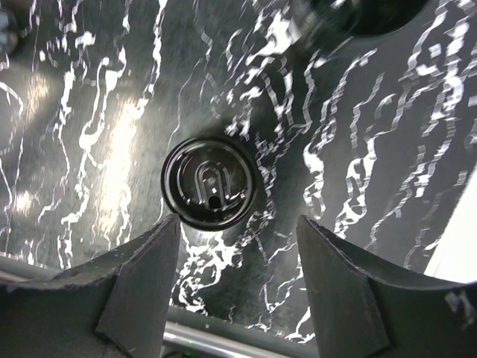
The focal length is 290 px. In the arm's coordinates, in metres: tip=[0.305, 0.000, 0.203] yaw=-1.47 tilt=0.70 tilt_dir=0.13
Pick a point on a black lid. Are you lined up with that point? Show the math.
Black lid: at (207, 178)
Going straight down, the gripper lands at: (243, 180)
Error right in the picture ≈ -0.035 m
Error up in the picture ≈ 0.000 m
Picture right, in the arm's axes = (cos(yaw), sin(yaw)) = (cos(-1.47), sin(-1.47)) = (0.101, -0.995)
Picture up, in the arm's axes = (-sin(yaw), cos(yaw)) = (0.995, 0.101)
Move = error right × picture right + error up × picture up = -0.035 × (0.101, -0.995) + 0.000 × (0.995, 0.101) = (-0.004, 0.035) m
Target = tip + move = (0.305, 0.000) + (-0.004, 0.035) = (0.301, 0.035) m
Length of the move = √((-0.004)² + 0.035²) = 0.035 m
Lined up (within 0.02 m)? 0.035 ≥ 0.02, so no
